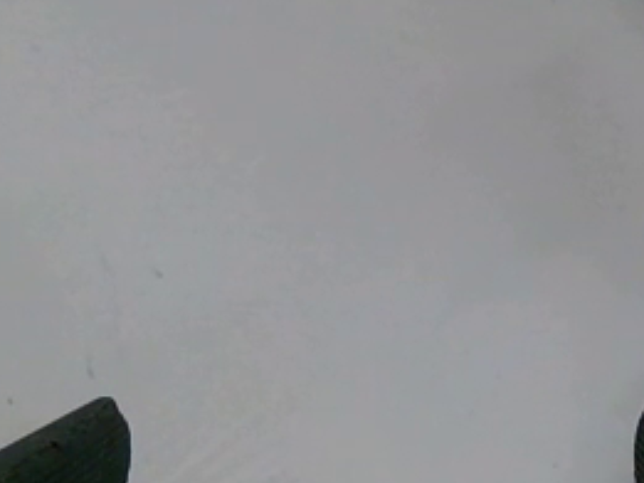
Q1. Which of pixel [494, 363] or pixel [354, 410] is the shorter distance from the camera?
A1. Pixel [354, 410].

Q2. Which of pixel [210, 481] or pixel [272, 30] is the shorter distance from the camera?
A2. Pixel [210, 481].

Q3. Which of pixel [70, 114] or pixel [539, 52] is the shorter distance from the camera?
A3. Pixel [70, 114].

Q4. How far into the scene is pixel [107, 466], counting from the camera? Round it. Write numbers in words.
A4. Fourteen centimetres.

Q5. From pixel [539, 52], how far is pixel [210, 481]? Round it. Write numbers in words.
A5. Thirty-nine centimetres.

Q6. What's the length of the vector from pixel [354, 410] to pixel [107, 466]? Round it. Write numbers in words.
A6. Twenty-seven centimetres.

